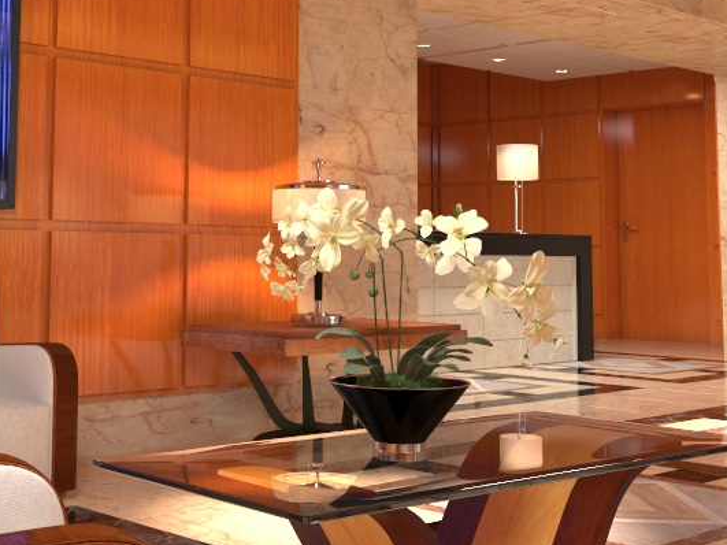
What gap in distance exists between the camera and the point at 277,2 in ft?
21.2

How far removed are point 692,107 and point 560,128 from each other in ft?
5.09

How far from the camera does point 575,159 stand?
14.8 m

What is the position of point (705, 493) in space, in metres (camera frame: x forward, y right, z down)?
(5.23, 1.37, 0.88)

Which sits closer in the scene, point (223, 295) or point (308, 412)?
point (308, 412)

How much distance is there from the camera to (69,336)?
217 inches

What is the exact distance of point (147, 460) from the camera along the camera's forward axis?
270cm

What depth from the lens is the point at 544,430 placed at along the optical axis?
3.34 meters

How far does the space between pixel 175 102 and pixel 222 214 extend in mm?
636

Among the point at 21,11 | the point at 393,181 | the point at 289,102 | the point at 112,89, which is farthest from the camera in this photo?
the point at 393,181

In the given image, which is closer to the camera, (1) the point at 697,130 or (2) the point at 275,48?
(2) the point at 275,48

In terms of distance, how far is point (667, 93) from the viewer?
14.0 metres

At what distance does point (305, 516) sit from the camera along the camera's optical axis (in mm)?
2191

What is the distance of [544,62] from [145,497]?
28.9 ft

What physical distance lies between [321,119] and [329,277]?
34.7 inches

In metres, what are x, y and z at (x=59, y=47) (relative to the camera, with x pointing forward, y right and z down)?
(5.43, -1.40, -1.03)

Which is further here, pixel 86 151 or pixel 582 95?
pixel 582 95

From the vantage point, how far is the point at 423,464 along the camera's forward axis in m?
2.75

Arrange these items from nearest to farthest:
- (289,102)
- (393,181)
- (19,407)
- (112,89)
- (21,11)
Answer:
(19,407) < (21,11) < (112,89) < (289,102) < (393,181)

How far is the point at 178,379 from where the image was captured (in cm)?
603

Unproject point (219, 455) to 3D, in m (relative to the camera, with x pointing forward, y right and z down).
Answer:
(2.80, -0.33, 0.41)

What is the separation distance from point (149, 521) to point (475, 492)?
7.11 feet

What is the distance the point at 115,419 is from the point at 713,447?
132 inches
